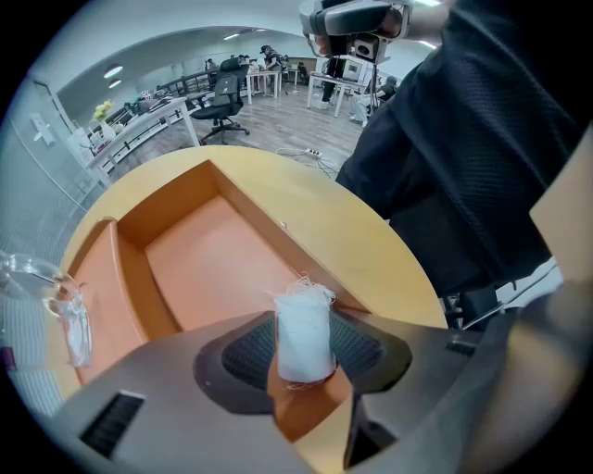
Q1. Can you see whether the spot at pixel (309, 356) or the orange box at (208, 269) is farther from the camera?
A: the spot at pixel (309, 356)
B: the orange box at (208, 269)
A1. B

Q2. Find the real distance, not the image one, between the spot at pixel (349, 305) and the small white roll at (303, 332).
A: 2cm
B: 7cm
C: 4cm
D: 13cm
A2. C

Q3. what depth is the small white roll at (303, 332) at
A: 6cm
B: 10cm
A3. B

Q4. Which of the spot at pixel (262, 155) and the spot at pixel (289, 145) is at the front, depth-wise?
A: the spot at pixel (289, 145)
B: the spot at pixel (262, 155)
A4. B

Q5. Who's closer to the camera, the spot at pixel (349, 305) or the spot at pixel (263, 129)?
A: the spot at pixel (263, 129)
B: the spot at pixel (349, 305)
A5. B

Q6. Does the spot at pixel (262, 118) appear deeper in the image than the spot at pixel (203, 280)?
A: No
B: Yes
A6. B

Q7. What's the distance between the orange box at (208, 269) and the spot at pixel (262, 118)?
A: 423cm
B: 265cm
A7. B

